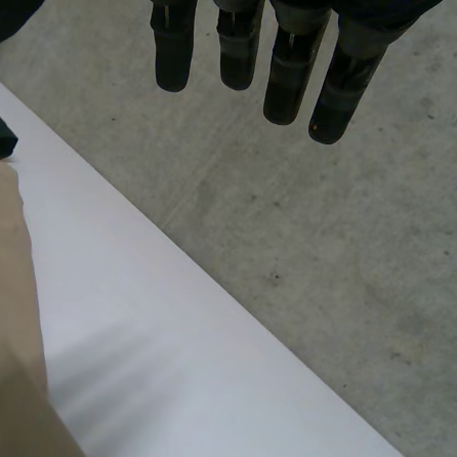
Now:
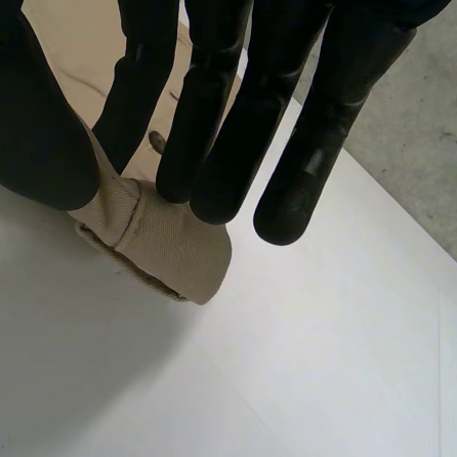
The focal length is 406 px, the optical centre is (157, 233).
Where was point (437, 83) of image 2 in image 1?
[377, 308]
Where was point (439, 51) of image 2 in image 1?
[373, 282]
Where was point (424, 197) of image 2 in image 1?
[388, 414]
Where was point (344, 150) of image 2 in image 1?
[304, 364]
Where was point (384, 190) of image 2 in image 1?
[349, 405]
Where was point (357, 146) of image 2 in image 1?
[315, 360]
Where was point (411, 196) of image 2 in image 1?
[375, 412]
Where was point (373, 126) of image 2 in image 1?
[327, 343]
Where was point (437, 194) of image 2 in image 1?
[399, 411]
